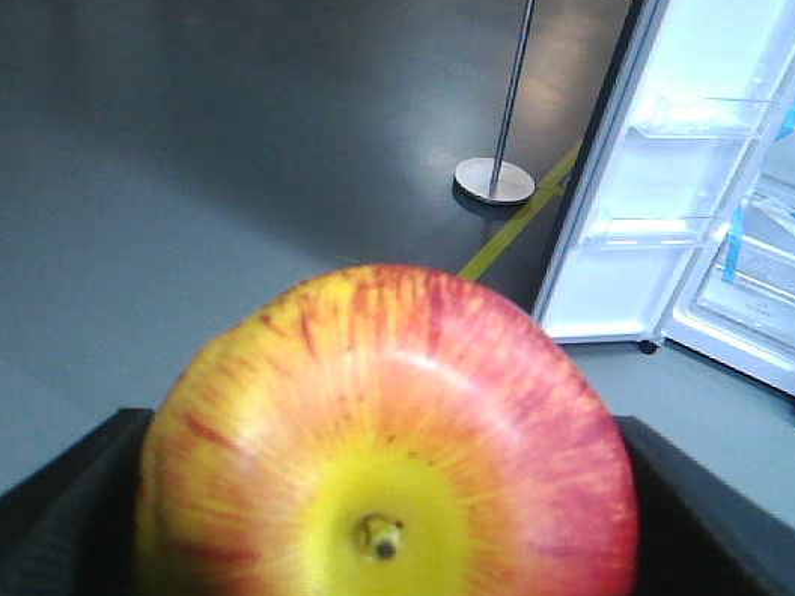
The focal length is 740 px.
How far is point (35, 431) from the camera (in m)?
1.50
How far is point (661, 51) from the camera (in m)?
1.33
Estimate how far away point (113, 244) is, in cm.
199.0
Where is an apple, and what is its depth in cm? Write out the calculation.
Position in the image: (384, 455)
Endpoints: (140, 465), (630, 465)
Apparent span = 630 - 140 = 490 px
Physical span ≈ 6.6 cm
Depth = focal length · physical span / apparent span = 740 · 6.6 / 490 = 10.0 cm
